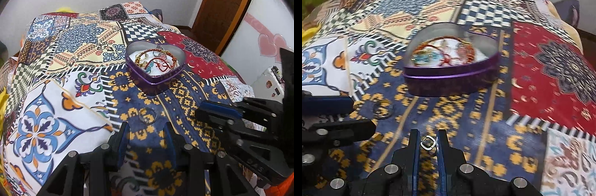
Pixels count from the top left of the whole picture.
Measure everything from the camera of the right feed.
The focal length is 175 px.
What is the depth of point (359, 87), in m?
0.192
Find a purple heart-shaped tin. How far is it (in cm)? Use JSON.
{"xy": [453, 72], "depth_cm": 14.9}
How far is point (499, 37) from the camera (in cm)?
22.1
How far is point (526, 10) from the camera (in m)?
0.408
